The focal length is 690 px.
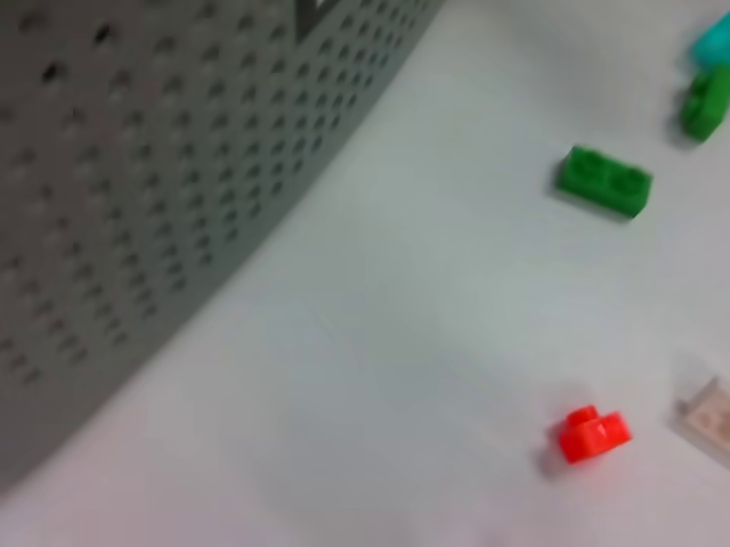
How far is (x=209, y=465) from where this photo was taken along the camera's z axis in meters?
0.20

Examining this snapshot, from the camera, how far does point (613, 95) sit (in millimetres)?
288

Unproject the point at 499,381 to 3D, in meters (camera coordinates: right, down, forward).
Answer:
(0.046, 0.034, 0.226)

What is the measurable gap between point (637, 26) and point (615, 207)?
0.327ft

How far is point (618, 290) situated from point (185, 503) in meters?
0.16

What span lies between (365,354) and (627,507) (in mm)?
92

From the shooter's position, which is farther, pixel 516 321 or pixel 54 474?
pixel 516 321

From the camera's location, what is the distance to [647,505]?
0.707ft

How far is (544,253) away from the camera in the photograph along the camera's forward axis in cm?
25.0

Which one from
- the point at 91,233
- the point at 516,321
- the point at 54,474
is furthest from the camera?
the point at 516,321

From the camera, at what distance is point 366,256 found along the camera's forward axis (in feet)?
0.78

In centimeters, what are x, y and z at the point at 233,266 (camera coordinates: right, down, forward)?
(-3.8, -0.4, 21.1)

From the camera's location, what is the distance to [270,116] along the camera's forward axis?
16.9 centimetres

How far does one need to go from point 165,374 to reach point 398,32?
5.13 inches

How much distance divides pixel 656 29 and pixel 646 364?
0.16m

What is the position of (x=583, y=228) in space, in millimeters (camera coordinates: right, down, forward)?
(83, -18, 257)

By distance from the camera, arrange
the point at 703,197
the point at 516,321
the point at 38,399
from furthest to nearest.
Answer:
1. the point at 703,197
2. the point at 516,321
3. the point at 38,399

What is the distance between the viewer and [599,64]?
294 mm

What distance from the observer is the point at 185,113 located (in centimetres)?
13.5

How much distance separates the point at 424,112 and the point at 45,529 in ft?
0.62

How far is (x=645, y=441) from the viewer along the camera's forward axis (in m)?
0.22

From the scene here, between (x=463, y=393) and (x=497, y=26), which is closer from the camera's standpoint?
(x=463, y=393)

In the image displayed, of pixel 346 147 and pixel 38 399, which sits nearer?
pixel 38 399
